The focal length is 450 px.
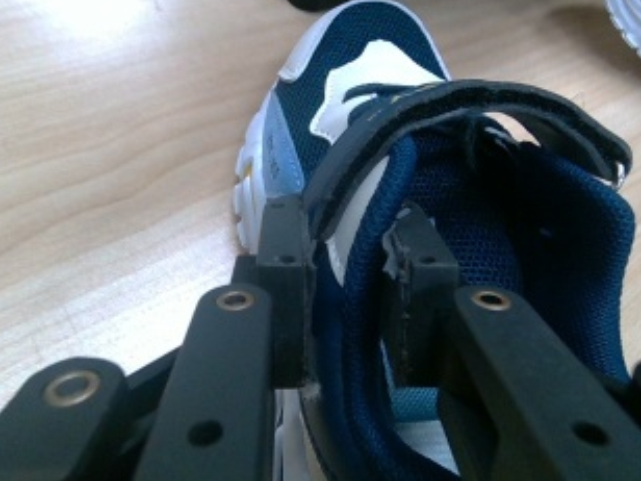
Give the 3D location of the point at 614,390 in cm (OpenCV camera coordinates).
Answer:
(4.1, 2.1, 6.4)

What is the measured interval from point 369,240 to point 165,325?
3.89 inches

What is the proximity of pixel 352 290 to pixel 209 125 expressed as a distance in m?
0.141

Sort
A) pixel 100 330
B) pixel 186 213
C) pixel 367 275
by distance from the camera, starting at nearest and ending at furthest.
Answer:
pixel 367 275 < pixel 100 330 < pixel 186 213

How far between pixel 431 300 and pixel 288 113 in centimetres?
8.5

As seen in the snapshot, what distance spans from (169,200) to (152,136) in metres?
0.033

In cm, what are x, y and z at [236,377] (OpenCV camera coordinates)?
(-1.1, 1.8, 5.9)

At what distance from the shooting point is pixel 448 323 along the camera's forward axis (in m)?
0.079

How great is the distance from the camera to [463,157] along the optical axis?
111 millimetres

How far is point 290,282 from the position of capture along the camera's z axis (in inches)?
3.20

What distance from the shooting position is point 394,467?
86 millimetres

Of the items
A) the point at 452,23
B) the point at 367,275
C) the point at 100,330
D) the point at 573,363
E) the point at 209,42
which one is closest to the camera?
the point at 573,363

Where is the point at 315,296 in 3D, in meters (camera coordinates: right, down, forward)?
(-0.001, 0.011, 0.091)

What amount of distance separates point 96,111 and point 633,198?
27.7 cm

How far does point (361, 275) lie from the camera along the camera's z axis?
0.088 meters

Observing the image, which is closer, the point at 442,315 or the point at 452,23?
the point at 442,315

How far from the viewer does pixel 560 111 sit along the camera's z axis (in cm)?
9.6

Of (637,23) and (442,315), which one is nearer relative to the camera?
(442,315)

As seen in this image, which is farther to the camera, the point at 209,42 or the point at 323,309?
the point at 209,42

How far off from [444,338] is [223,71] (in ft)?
0.604

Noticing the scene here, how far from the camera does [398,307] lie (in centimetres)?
8.2

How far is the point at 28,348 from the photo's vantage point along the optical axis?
0.143 meters

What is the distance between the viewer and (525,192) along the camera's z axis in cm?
11.0
